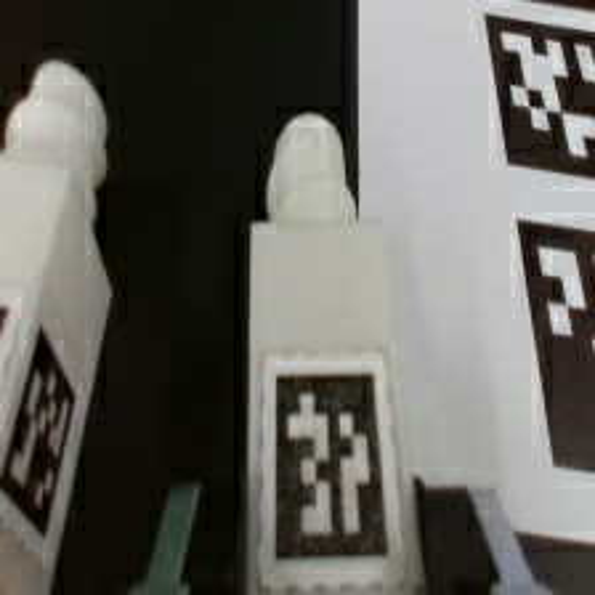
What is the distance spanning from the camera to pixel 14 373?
0.083 m

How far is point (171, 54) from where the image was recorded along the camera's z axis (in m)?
0.160

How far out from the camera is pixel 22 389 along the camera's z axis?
0.085 metres

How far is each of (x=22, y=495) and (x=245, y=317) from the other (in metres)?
0.059

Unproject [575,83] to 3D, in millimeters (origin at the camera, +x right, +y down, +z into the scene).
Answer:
(108, -46, 165)

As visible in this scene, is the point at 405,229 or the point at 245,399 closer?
the point at 245,399

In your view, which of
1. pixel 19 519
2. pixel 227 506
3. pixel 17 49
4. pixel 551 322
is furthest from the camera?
pixel 17 49

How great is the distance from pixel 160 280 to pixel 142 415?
0.082ft

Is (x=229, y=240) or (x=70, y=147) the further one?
(x=229, y=240)

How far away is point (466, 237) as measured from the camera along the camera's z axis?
137mm

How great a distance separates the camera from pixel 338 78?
6.28 inches

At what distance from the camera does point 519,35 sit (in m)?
0.173

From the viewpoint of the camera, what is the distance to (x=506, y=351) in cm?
12.4

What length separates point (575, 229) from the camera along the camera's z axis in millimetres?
141

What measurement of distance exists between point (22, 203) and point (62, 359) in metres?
0.022

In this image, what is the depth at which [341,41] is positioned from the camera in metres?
0.167

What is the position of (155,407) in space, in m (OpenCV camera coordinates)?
(-0.039, 0.017, 0.113)

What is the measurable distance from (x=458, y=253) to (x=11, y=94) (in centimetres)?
15.8

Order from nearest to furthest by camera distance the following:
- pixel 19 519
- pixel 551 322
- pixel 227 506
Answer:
pixel 19 519
pixel 227 506
pixel 551 322

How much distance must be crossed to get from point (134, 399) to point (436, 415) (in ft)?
0.271

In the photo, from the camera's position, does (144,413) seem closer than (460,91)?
Yes

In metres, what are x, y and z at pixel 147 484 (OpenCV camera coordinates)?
(-0.039, 0.027, 0.106)
